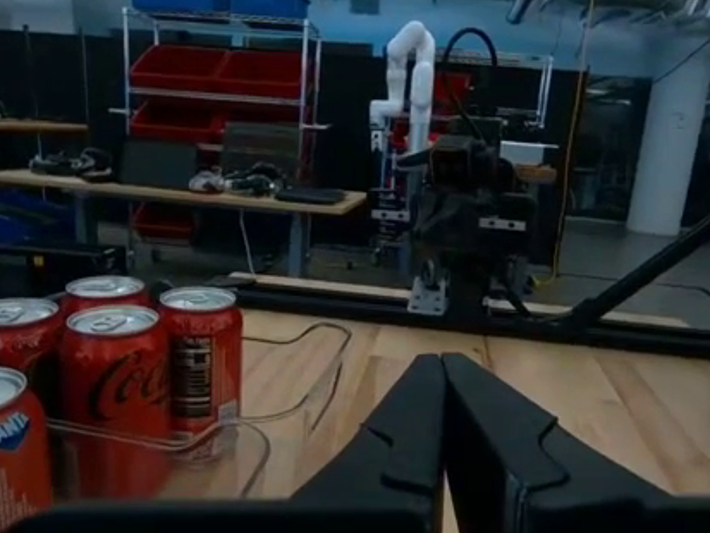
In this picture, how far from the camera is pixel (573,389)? 599 millimeters from the camera.
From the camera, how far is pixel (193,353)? Roughly 392 millimeters.
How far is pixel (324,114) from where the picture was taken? Looks like 3863 millimeters.
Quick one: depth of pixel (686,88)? Approximately 4480 millimeters.
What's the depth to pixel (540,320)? Its depth is about 747 millimeters.
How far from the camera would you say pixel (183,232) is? Close to 3802 millimeters.
